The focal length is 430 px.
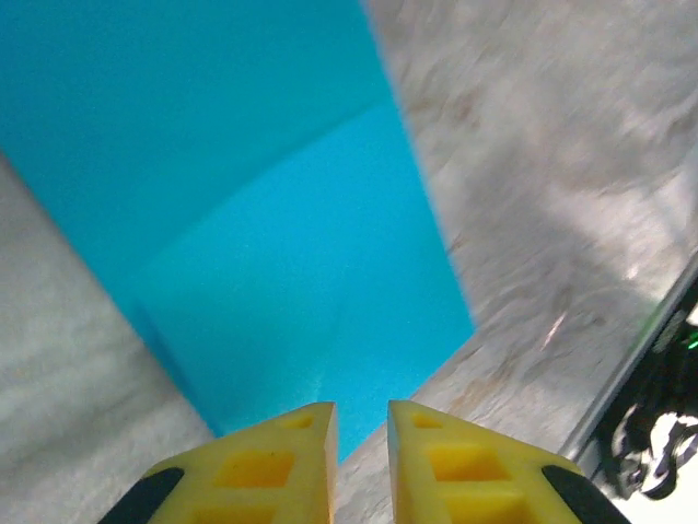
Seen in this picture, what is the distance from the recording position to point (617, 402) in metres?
0.262

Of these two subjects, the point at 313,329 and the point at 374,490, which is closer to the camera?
the point at 313,329

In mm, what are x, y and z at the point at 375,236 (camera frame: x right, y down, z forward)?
(9, -8, 138)

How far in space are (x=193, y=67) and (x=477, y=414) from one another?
166mm

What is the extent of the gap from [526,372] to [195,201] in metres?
0.169

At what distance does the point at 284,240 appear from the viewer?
0.120 meters

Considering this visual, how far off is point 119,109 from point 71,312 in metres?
0.045

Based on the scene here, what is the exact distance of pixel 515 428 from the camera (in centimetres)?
20.2

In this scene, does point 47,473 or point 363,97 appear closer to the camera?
point 47,473

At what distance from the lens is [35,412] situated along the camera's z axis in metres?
0.091

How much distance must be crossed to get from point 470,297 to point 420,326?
0.092ft

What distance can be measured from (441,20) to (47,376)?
151mm

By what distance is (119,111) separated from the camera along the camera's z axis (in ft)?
0.305

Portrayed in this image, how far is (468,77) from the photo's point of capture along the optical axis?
15.3cm

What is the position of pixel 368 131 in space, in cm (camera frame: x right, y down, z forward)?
(0.6, -4.0, 13.1)

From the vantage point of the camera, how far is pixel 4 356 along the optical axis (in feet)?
0.286

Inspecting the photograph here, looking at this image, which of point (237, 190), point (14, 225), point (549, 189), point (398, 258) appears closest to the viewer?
point (14, 225)

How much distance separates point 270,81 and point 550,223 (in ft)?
0.473

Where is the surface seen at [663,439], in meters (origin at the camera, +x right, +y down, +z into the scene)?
(0.205, 0.115, 0.273)

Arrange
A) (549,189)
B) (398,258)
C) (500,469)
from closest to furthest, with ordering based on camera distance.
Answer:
1. (500,469)
2. (398,258)
3. (549,189)

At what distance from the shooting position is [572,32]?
18.6 centimetres

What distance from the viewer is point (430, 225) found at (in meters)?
0.152

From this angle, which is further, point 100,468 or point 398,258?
point 398,258
